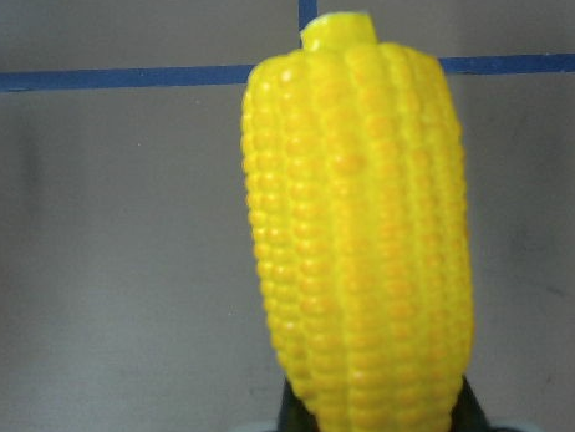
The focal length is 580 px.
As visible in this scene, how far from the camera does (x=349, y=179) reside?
0.12m

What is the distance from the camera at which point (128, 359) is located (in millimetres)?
315

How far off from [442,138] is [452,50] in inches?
7.88

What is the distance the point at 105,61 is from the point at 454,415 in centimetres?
25.7

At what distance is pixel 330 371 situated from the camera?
0.400ft

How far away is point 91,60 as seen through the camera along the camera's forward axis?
1.016ft

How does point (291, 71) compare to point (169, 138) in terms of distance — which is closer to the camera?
point (291, 71)

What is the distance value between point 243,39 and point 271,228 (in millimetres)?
206

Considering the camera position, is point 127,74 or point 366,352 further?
point 127,74

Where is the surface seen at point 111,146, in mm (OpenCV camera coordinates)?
(-93, -37, 311)

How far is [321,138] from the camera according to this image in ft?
0.38

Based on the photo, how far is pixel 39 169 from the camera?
1.028 ft

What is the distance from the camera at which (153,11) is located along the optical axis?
30.7 centimetres

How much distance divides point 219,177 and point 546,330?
19.3 cm

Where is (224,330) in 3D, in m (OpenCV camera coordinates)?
(-0.033, 0.060, 0.312)

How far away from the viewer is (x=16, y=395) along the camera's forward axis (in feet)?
1.04

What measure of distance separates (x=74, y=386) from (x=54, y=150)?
12.5 centimetres

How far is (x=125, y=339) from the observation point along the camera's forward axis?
315 millimetres

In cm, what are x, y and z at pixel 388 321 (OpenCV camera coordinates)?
(2.1, 2.2, 11.8)

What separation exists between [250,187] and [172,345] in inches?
8.10

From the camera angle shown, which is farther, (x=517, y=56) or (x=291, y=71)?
(x=517, y=56)
